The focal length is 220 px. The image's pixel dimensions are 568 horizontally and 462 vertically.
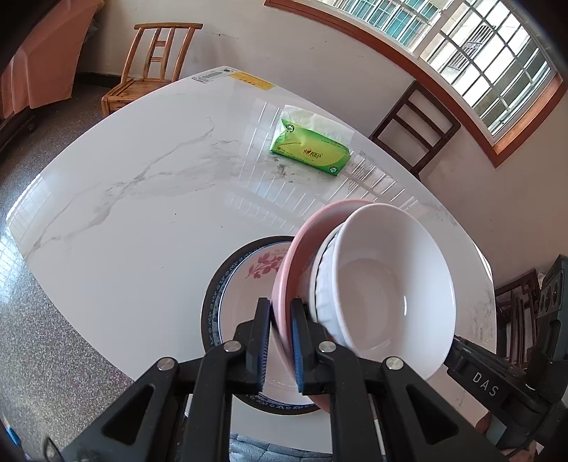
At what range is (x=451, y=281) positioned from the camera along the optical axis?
0.128m

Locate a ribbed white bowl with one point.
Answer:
[321,302]

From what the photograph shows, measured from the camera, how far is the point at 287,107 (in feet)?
1.042

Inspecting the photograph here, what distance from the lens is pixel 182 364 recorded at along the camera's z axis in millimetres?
68

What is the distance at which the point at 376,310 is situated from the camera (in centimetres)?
14.8

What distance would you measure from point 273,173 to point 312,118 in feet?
0.406

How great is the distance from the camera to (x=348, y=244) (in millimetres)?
140

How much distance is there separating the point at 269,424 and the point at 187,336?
0.435ft

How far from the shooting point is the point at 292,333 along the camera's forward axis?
10.1cm

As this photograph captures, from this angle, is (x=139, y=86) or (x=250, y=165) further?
(x=139, y=86)

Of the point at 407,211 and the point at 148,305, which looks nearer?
the point at 148,305

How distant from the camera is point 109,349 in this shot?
0.155 m

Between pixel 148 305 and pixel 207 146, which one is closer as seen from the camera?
pixel 148 305

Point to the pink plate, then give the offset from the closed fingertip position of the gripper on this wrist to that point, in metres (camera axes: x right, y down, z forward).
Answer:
(284, 288), offset (0.002, -0.013, -0.022)

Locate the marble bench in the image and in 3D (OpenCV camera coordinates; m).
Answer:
(124, 220), at (-0.194, -0.031, 0.219)

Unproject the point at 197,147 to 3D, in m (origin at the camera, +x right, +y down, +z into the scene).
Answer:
(-0.135, -0.159, 0.309)

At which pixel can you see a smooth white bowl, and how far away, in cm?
(390,284), 15.6 cm

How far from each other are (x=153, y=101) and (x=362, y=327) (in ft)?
1.724

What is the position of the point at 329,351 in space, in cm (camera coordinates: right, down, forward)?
(1.9, 4.0, 7.3)

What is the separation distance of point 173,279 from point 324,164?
0.304 meters

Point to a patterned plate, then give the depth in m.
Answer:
(245, 284), 0.215 m

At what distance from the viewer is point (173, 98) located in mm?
350
